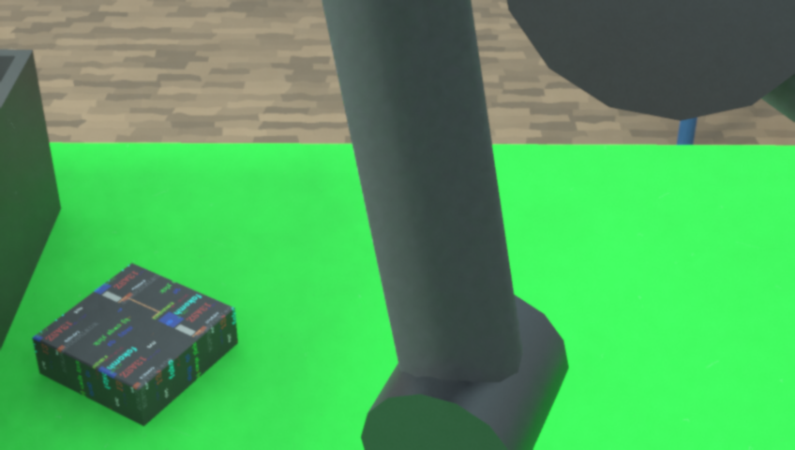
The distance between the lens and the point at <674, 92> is 23.1 centimetres.
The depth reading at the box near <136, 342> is 72.9 centimetres.
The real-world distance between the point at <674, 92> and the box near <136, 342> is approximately 54.1 centimetres.
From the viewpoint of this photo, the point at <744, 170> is 92.4 centimetres away.
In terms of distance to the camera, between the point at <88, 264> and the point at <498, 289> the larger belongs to the point at <88, 264>.
